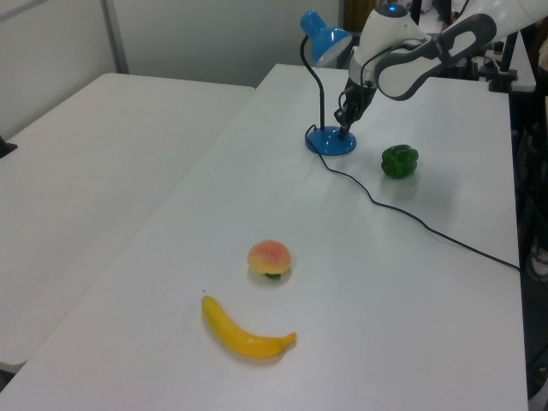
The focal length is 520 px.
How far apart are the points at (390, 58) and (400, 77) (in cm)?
4.6
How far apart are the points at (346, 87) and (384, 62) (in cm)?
19.8
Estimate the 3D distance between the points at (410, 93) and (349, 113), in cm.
24.1
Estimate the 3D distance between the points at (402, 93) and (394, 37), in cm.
13.5
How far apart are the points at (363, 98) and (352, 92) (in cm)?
3.0
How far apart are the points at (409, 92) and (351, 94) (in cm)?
20.2
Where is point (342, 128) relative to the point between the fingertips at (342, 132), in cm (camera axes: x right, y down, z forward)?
-0.5, -0.6, -2.3
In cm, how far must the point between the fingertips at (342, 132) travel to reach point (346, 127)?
2.9
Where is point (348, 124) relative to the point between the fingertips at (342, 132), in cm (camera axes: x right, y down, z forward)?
0.7, -1.3, -4.6
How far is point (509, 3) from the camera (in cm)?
93.0
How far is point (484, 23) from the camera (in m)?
0.946
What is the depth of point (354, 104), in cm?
128.3
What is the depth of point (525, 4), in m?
0.920
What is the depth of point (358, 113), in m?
1.325
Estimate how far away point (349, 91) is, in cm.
125.4
